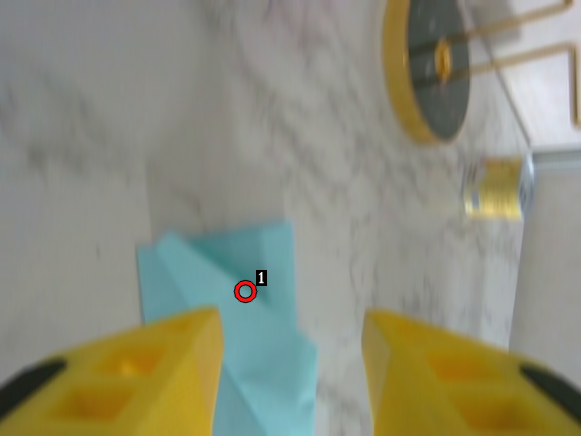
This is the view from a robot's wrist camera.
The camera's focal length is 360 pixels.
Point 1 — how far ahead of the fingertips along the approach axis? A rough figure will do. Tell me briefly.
Close to 7 centimeters.

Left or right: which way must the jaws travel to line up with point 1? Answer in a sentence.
The answer is left.

